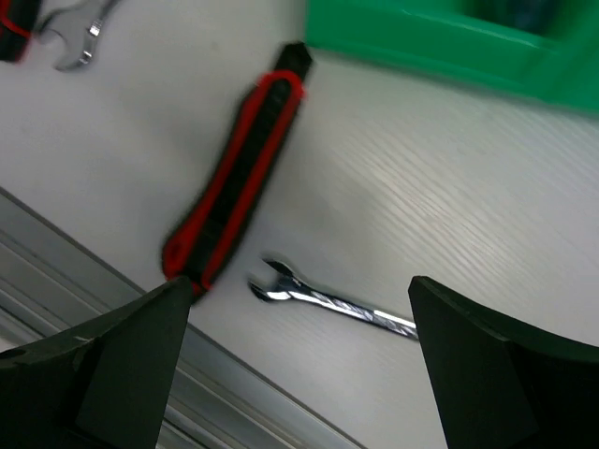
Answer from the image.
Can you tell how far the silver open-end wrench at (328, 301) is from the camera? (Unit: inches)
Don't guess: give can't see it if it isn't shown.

8.9 inches

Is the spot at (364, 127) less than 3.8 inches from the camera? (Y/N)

N

